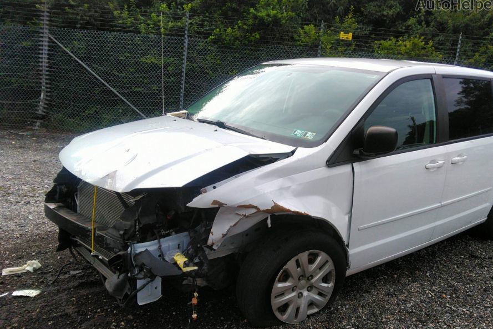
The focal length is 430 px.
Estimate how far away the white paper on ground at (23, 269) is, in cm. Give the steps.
Edges: (1, 273), (41, 264)
True size ≈ 32.7 cm
Size in the image = √((41 - 1)² + (273 - 264)²) = 41 px
Depth = focal length · true size / size in the image = 430 · 32.7 / 41 = 343.0 cm
